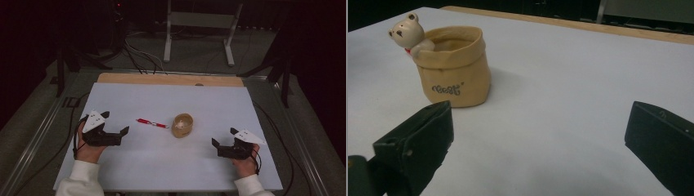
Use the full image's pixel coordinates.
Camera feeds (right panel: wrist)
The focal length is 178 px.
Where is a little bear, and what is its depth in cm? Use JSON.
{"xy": [405, 34], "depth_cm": 15.8}
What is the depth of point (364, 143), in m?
0.189
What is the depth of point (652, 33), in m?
0.386
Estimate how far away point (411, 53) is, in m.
0.173
